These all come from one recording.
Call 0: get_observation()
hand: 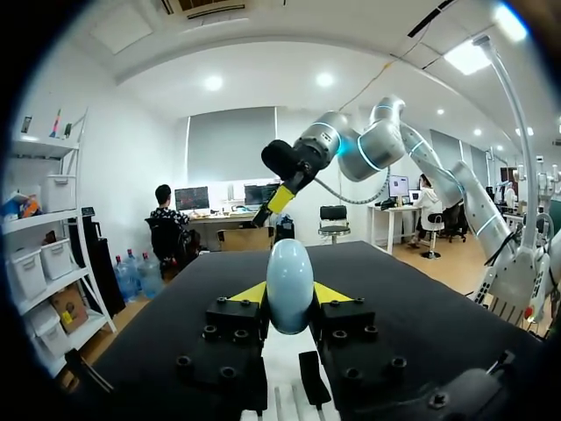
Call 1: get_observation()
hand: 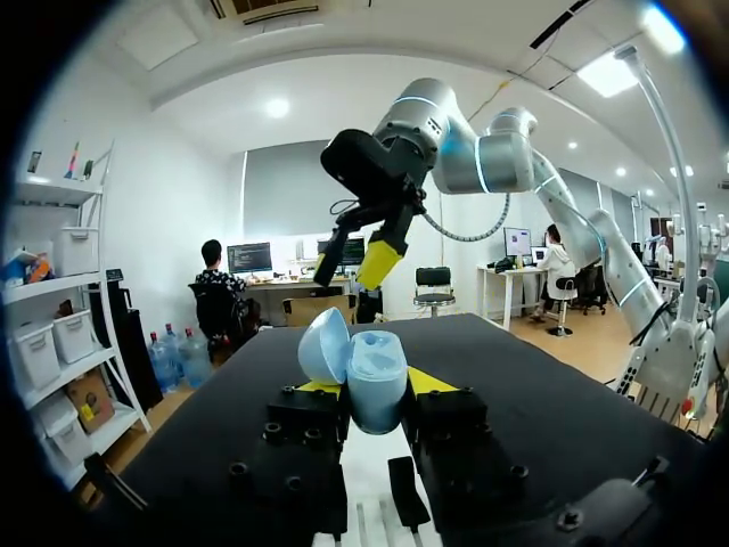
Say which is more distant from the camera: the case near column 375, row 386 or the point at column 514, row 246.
The point at column 514, row 246, I'd say.
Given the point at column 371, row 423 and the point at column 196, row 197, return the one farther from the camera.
Farther: the point at column 196, row 197
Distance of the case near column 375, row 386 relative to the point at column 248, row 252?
Roughly 2.88 meters in a straight line.
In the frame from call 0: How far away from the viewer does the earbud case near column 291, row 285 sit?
I'd say 0.09 meters.
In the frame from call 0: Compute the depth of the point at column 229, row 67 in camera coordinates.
I'd estimate 1.57 meters.
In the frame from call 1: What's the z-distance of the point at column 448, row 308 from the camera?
The point at column 448, row 308 sits about 2.96 meters away.
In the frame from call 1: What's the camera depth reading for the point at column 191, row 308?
Approximately 2.01 meters.
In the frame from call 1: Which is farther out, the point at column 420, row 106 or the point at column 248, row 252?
The point at column 248, row 252 is the more distant one.
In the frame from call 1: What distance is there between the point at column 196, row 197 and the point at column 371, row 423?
I'd say 3.01 meters.
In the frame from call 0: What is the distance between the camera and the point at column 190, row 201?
It's about 2.53 meters away.
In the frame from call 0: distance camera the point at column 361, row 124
Approximately 2.71 meters.
